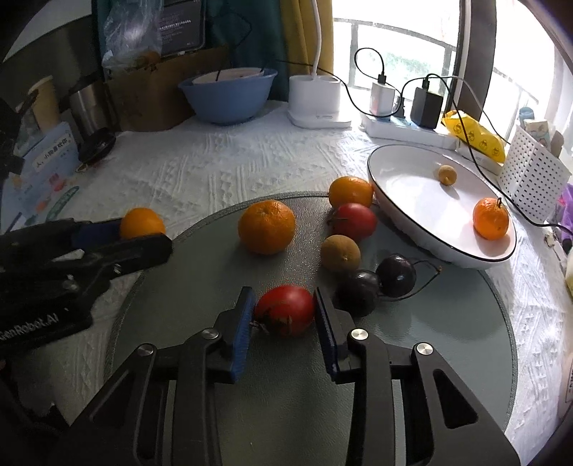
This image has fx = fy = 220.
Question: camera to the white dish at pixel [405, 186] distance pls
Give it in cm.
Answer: 20.2 centimetres

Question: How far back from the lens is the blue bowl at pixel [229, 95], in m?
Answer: 0.264 metres

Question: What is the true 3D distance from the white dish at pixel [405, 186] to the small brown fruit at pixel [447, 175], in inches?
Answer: 2.5 inches

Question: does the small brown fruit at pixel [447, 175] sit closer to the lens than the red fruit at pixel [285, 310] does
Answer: no

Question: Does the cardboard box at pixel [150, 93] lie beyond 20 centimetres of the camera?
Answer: yes

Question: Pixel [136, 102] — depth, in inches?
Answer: 11.2 inches

